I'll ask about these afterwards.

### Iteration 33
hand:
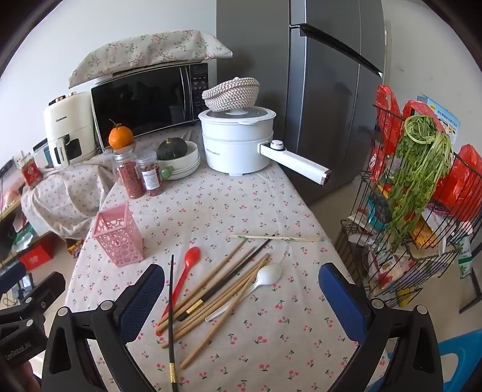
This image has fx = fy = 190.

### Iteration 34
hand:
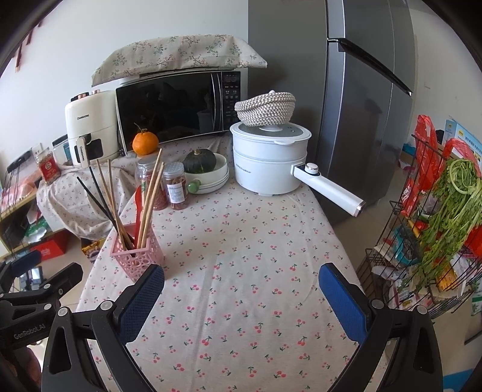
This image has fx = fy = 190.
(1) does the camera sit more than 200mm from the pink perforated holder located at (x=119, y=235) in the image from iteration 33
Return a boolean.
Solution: True
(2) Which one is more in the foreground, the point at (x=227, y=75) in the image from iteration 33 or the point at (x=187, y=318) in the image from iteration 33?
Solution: point at (x=187, y=318) in the image from iteration 33
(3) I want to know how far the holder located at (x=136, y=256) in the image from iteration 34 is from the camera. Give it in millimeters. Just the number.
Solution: 269
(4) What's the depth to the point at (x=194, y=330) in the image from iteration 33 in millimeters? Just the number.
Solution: 236
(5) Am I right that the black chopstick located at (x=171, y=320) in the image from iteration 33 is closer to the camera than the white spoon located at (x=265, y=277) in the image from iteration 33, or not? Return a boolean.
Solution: True
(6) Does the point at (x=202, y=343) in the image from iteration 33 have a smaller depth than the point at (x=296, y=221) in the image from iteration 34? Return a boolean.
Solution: True
